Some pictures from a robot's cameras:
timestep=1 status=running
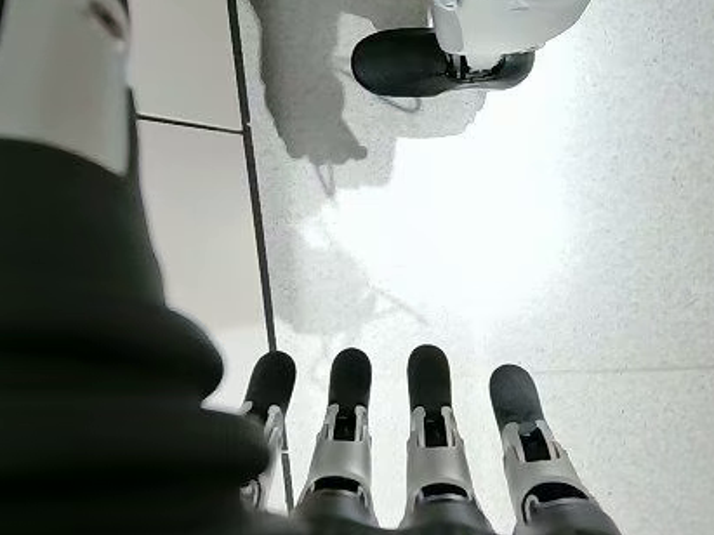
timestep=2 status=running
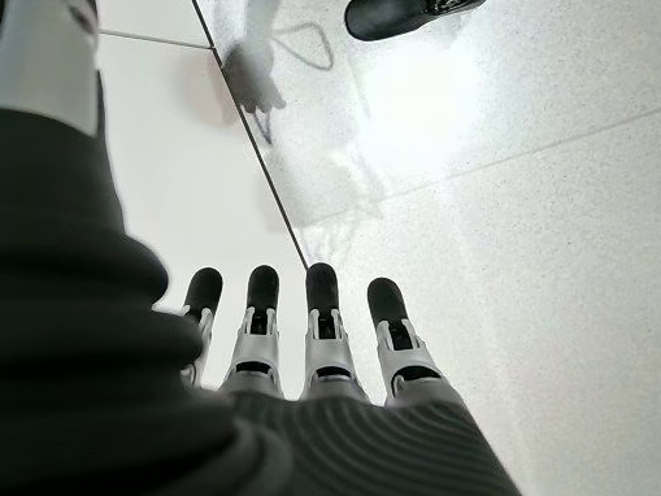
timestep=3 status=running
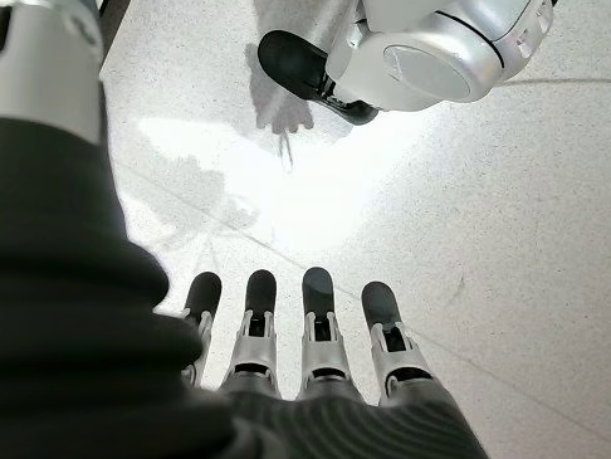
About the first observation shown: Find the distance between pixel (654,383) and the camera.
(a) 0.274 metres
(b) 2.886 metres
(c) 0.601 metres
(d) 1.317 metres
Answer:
c
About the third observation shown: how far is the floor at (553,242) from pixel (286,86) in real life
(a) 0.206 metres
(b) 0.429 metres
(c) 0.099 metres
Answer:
b
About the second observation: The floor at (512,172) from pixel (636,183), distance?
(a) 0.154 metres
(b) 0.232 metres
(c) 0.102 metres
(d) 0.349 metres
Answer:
a
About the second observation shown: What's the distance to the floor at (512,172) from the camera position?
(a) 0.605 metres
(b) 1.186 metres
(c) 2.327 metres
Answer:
a
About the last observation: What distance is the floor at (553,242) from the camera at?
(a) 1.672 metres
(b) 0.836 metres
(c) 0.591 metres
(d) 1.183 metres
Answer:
c
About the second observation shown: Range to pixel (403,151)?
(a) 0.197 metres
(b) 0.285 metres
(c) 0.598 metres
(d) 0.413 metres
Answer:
c
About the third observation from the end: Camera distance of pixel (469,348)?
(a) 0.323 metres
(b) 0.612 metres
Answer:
b
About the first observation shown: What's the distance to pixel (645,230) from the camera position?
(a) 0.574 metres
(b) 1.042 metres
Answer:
a
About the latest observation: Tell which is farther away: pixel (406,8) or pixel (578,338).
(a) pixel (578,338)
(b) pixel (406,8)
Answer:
a
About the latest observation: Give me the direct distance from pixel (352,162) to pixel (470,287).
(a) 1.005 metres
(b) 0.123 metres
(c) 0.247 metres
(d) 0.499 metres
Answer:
c
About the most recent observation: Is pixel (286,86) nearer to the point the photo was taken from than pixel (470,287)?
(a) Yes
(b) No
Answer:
a
